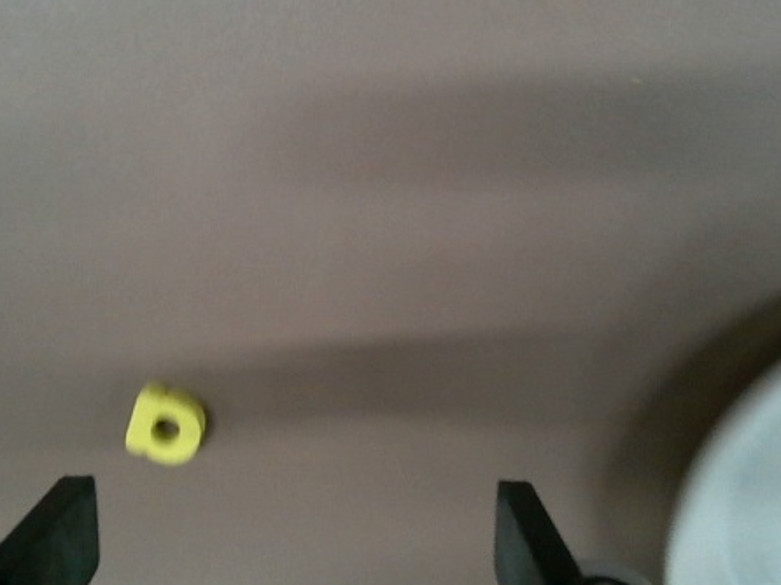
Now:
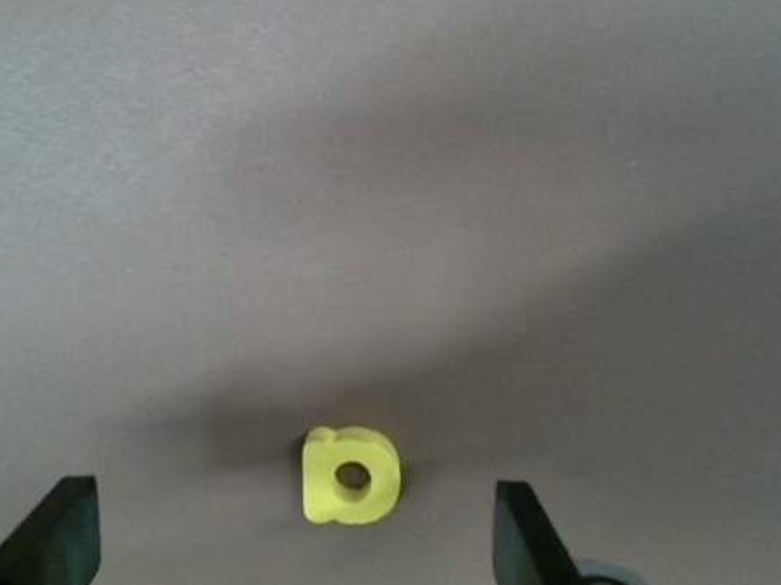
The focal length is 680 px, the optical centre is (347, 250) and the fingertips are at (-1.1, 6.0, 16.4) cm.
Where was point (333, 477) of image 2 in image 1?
[152, 427]
